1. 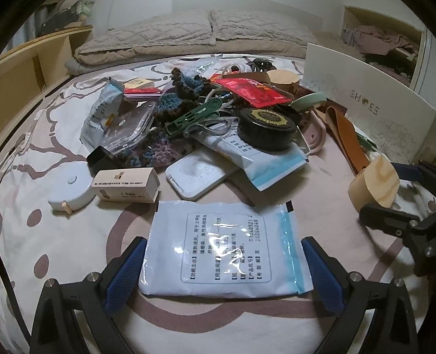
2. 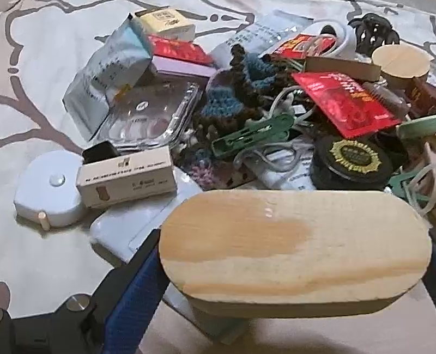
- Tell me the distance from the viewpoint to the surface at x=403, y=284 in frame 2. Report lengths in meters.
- about 0.083 m
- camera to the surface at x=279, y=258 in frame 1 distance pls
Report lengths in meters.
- about 0.094 m
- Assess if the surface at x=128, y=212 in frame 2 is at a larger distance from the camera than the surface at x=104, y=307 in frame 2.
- yes
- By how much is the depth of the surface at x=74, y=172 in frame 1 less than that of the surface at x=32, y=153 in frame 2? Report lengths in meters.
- 0.097 m
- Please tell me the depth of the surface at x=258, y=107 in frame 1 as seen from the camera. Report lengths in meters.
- about 0.149 m
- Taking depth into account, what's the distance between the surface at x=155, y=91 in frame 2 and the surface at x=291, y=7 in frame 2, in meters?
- about 0.321 m
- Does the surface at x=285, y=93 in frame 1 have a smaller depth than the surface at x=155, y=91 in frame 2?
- yes
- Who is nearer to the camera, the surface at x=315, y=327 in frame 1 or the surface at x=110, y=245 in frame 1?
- the surface at x=315, y=327 in frame 1
